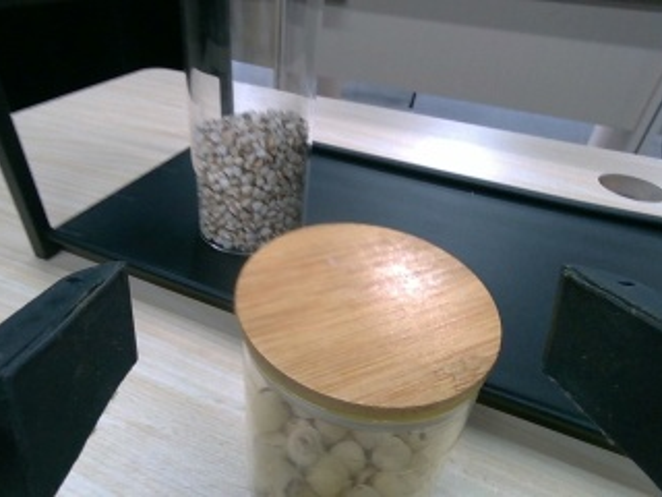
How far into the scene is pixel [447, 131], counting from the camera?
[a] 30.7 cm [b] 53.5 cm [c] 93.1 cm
[b]

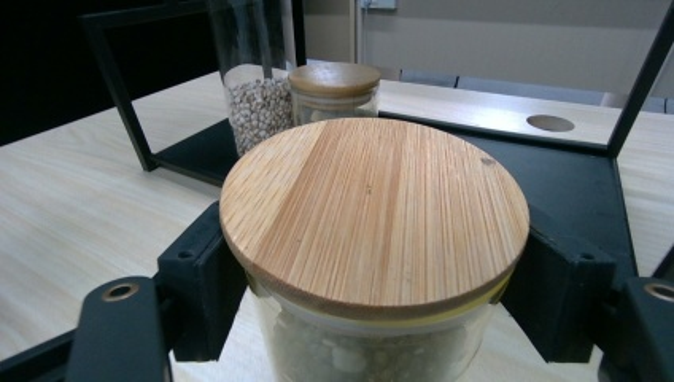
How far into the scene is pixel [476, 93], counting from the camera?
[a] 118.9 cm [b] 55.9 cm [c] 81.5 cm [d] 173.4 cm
[b]

